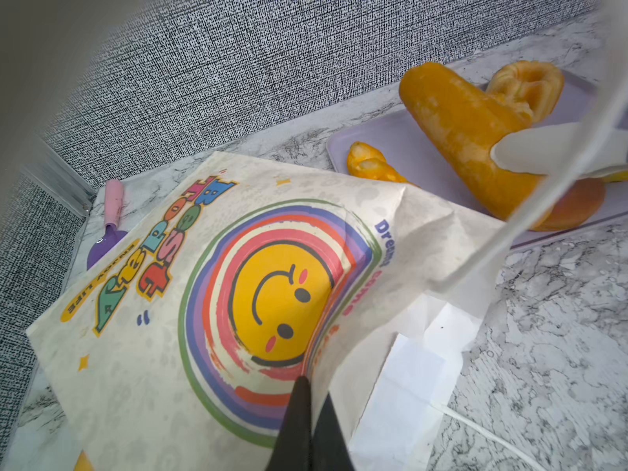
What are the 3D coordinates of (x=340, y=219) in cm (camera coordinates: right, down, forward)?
(1.4, -0.8, 14.2)

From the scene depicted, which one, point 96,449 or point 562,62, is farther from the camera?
point 562,62

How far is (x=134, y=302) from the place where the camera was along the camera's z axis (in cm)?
16.1

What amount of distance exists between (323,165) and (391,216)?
0.28m

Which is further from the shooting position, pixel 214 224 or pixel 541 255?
pixel 541 255

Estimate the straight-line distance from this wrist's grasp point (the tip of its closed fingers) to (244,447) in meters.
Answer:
0.04

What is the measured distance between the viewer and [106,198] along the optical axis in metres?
0.43

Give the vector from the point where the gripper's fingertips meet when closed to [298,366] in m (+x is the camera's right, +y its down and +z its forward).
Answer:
(-0.004, 0.001, 0.022)

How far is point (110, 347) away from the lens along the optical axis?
0.490 feet

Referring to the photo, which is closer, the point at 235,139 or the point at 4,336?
the point at 4,336

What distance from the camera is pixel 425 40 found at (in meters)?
0.52

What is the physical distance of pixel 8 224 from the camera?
387 mm

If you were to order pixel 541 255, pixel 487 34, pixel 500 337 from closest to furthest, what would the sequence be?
pixel 500 337 → pixel 541 255 → pixel 487 34

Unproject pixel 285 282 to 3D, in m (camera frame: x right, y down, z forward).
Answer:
(-0.015, 0.023, 0.133)

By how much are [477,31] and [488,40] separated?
3.3 cm

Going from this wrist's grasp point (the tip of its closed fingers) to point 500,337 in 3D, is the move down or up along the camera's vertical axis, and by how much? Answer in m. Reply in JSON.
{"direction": "down", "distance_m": 0.032}

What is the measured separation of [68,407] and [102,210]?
400mm

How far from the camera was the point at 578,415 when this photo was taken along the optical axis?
0.20 meters

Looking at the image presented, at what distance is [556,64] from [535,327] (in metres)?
0.46

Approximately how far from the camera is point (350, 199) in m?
0.15

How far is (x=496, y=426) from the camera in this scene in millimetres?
201

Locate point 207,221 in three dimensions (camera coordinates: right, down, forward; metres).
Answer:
(-0.071, -0.009, 0.174)

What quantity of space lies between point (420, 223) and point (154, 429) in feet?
0.51

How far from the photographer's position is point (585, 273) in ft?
0.83

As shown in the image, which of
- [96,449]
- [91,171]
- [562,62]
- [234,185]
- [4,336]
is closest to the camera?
[96,449]

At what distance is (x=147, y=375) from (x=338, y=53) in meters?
0.54

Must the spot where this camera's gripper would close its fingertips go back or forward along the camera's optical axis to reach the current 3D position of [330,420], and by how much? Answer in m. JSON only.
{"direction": "back", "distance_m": 0.022}
